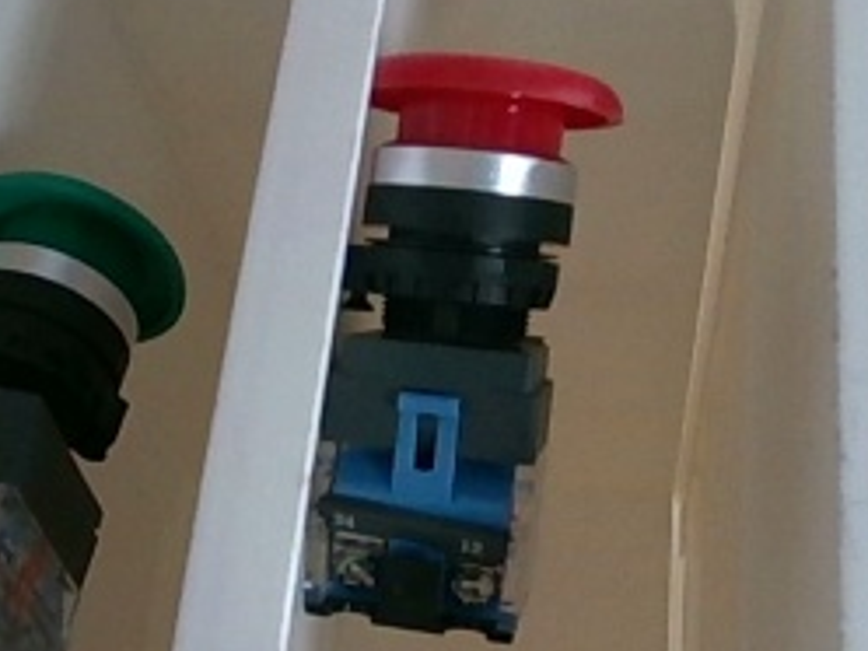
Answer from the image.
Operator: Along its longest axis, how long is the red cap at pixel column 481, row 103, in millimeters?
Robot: 34 millimeters
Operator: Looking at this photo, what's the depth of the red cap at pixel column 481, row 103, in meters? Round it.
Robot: 0.18 meters
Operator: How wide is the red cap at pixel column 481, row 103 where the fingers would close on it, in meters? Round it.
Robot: 0.01 meters
